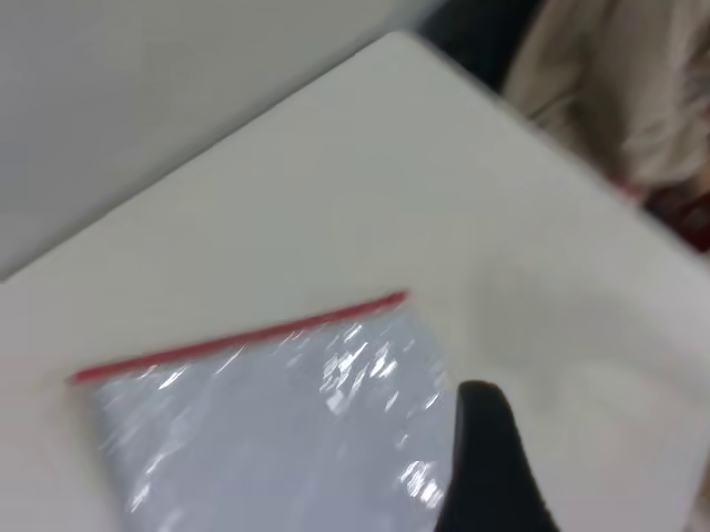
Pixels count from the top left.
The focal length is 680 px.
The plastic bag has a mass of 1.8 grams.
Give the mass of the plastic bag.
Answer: 1.8 grams
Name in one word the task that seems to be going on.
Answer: Grasping
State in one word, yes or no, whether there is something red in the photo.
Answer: Yes
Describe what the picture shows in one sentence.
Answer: A clear, shiny plastic bag with a red strip along its top edge lies on a white surface, with a dark gripper finger beside it and blurry beige fabric in the upper right corner.
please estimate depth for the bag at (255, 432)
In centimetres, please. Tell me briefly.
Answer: The bag at (255, 432) sits about 54.0 centimeters away.
